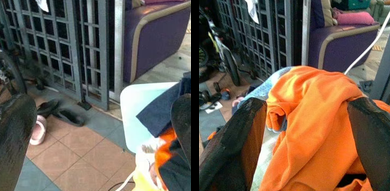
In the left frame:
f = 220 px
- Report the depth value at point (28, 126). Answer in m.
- The depth is 0.1 metres.
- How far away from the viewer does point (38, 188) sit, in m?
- Depth: 0.9 metres.
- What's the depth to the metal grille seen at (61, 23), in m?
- 1.2 metres, roughly.
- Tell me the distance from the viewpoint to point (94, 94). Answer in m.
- Point (94, 94) sits about 1.3 metres away.
